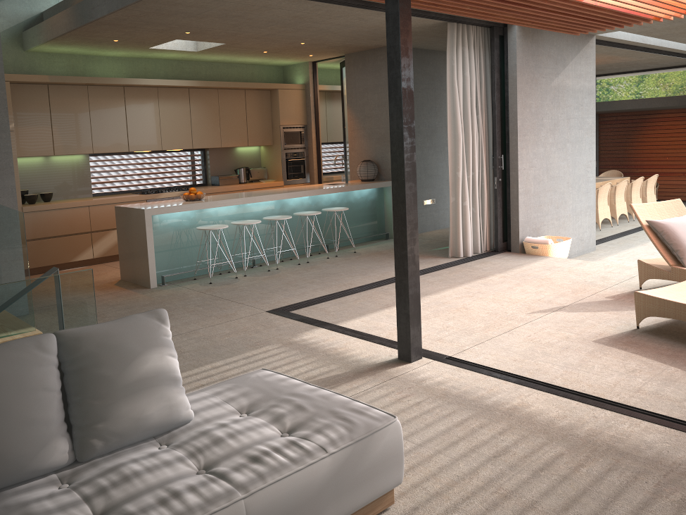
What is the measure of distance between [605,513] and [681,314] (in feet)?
8.21

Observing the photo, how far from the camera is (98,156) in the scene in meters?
9.21

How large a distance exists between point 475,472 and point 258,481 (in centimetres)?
120

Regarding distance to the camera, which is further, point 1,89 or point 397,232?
point 1,89

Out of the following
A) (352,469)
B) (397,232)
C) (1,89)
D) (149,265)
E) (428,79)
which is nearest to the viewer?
(352,469)

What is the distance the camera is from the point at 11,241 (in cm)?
475

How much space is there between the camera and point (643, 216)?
605 centimetres

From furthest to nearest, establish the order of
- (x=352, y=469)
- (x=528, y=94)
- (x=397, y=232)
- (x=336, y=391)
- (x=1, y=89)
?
(x=528, y=94) → (x=1, y=89) → (x=397, y=232) → (x=336, y=391) → (x=352, y=469)

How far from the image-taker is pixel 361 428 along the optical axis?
2551 mm

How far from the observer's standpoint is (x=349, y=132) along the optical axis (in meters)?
10.1

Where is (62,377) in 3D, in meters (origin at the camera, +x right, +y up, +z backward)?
(-1.11, -0.47, -2.50)

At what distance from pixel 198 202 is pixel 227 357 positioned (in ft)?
10.4

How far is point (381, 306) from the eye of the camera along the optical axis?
5.92 m

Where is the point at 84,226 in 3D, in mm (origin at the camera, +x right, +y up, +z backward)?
(-3521, 423, -8441)

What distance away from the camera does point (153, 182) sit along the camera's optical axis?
9856 millimetres

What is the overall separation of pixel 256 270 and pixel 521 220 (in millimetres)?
3503

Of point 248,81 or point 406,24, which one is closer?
point 406,24

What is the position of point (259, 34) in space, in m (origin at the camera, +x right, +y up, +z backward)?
(-1.06, 2.84, -7.74)

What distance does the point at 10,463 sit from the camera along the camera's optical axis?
7.23ft

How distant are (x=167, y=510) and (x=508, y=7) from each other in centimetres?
549

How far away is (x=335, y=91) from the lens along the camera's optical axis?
11.5m

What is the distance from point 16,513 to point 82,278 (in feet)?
4.05

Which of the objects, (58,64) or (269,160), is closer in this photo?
(58,64)
